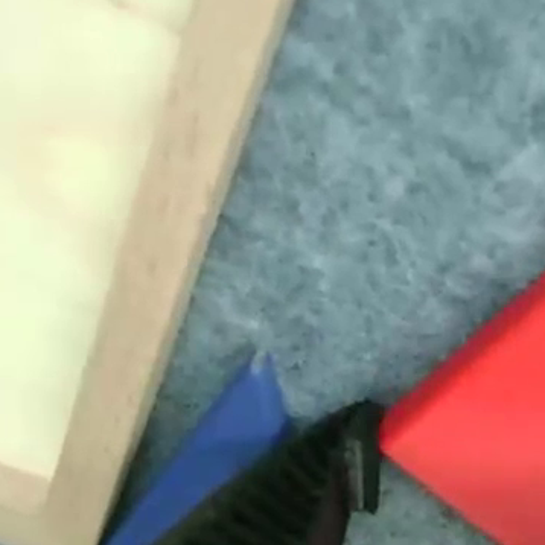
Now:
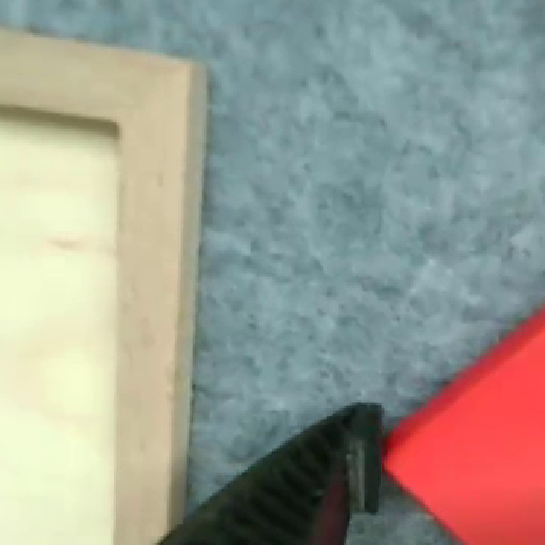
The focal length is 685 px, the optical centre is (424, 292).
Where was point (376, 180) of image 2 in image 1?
[503, 33]
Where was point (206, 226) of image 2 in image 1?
[289, 30]
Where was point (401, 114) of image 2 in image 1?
out of view
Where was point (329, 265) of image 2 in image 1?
[417, 119]
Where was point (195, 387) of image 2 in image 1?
[223, 218]
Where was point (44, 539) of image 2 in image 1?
[3, 343]
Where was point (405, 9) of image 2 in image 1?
out of view
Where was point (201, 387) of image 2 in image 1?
[229, 220]
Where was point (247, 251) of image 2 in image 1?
[328, 76]
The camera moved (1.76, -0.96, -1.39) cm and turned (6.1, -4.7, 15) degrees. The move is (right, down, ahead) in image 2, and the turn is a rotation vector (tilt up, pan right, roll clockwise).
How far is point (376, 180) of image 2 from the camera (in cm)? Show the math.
In image 1: (503, 33)
Lens distortion: small
Corrected for the turn = (503, 33) rotated by (-6.1, 4.7, -15) degrees = (497, 93)
Shift in x = 497 - 376 = 121 px
Pixels from centre = 497 - 424 = 73 px
Depth = (focal length · move right - pixels from centre · move ahead) / shift = (685 · 1.76 - 73 · (-1.39)) / 121 = (1205.6 - (-101.47)) / 121 = 1307.07 / 121 = 10.8 cm
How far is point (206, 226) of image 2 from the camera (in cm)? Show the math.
In image 1: (289, 30)
Lens distortion: small
Corrected for the turn = (289, 30) rotated by (-6.1, 4.7, -15) degrees = (299, 147)
Shift in x = 299 - 206 = 93 px
Pixels from centre = 299 - 424 = -125 px
Depth = (focal length · move right - pixels from centre · move ahead) / shift = (685 · 1.76 - (-125) · (-1.39)) / 93 = (1205.6 - 173.75) / 93 = 1031.85 / 93 = 11.1 cm
